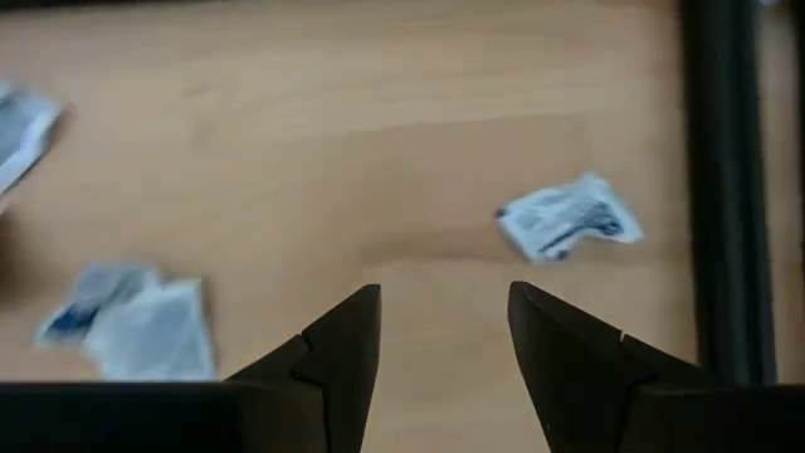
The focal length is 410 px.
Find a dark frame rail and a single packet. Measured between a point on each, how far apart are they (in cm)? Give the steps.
Dark frame rail: pixel (722, 189), depth ≈ 18.4 cm
Single packet: pixel (569, 217), depth ≈ 18.8 cm
Difference in the image plane ≈ 7.0 cm
Depth difference = 18.8 - 18.4 = 0.4 cm
Distance = √(difference in the image plane² + depth difference²) = √(7.0² + 0.4²) = 7.0 cm
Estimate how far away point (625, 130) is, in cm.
18.8
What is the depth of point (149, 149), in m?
0.182
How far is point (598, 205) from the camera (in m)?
0.189
